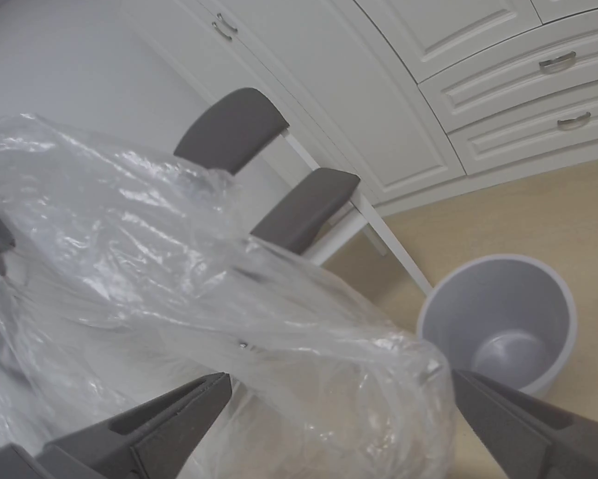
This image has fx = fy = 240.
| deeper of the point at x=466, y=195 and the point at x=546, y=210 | the point at x=466, y=195 |
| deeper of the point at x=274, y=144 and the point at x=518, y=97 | the point at x=274, y=144 |
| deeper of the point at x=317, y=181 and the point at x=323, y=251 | the point at x=317, y=181 |
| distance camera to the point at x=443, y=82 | 54cm |
